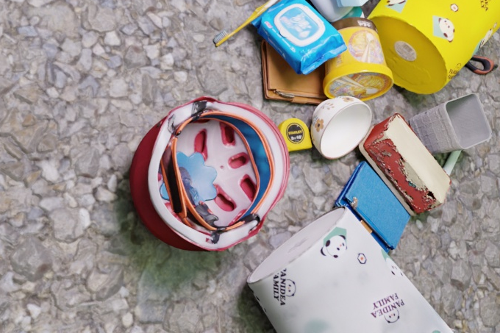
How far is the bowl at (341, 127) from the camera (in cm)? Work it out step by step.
Edges: (340, 96), (340, 157)
Actual size: about 10.5 cm
Size in pixels = 157 - 96 = 61 px
Focal length: about 670 px
Distance from the camera = focal length * actual size / size in pixels = 670 * 10.5 / 61 = 115.3 cm
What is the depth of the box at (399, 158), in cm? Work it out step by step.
Edges: (374, 125), (438, 206)
Actual size: about 18.2 cm
Size in pixels = sqrt((438 - 374)^2 + (206 - 125)^2) = 103 px
Distance from the camera = focal length * actual size / size in pixels = 670 * 18.2 / 103 = 118.4 cm
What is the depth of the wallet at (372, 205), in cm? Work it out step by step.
Edges: (347, 182), (404, 230)
Actual size: about 12.9 cm
Size in pixels = sqrt((404 - 347)^2 + (230 - 182)^2) = 75 px
Distance from the camera = focal length * actual size / size in pixels = 670 * 12.9 / 75 = 115.2 cm
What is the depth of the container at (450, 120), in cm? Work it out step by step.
Edges: (419, 138), (484, 111)
Actual size: about 13.1 cm
Size in pixels = sqrt((484 - 419)^2 + (138 - 111)^2) = 70 px
Distance from the camera = focal length * actual size / size in pixels = 670 * 13.1 / 70 = 125.4 cm
